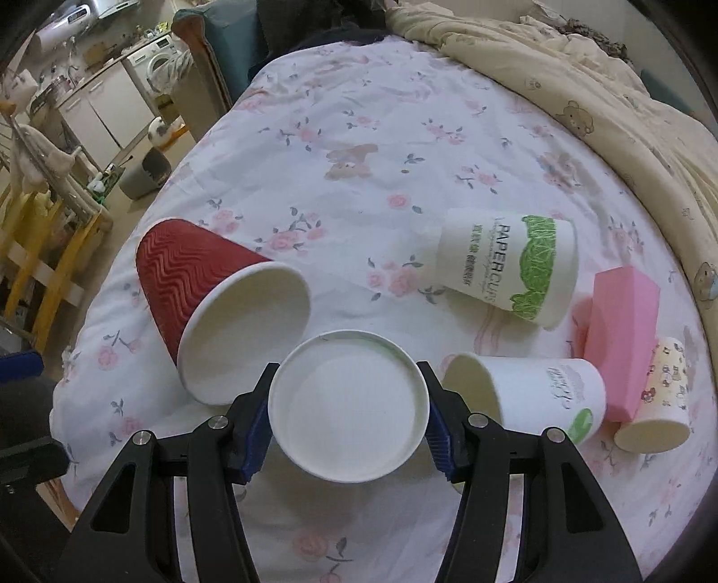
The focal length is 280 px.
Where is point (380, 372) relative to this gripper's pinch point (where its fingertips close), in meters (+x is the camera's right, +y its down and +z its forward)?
(0.010, -0.011, -0.038)

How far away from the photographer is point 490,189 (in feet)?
0.725

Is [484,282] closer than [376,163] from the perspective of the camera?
Yes

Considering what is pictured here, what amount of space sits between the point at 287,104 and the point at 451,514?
1.527ft

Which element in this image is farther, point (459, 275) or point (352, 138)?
point (352, 138)

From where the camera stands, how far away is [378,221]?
21.2cm

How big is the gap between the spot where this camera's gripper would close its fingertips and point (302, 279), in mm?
55

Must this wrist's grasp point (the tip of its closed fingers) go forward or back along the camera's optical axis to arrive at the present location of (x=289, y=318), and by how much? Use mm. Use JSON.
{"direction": "forward", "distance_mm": 38}

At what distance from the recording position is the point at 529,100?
290 millimetres

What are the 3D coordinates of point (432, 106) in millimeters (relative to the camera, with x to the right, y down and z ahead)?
(112, -254, 289)

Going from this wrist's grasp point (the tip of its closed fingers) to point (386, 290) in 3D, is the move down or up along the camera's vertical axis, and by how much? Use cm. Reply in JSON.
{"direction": "up", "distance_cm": 4.2}

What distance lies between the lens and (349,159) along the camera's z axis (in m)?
0.249

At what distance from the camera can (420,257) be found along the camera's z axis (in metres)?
0.194

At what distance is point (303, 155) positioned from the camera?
25.8cm

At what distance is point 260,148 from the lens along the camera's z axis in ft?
0.858

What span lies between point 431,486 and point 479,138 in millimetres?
338

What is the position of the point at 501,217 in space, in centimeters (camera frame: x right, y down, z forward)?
(8.8, -4.6, 13.6)

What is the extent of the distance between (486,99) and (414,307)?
1.204ft

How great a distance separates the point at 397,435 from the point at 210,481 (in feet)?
0.188

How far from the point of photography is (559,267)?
112 mm

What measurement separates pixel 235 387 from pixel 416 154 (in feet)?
0.849

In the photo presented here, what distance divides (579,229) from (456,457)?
260 millimetres

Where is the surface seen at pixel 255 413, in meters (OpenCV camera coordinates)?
(-0.030, 0.038, 0.082)

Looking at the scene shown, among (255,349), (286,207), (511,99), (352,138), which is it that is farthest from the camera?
(511,99)

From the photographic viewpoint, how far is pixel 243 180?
9.77 inches

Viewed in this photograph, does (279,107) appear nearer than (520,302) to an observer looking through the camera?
No

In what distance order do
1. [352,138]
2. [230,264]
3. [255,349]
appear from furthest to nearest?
[352,138], [255,349], [230,264]
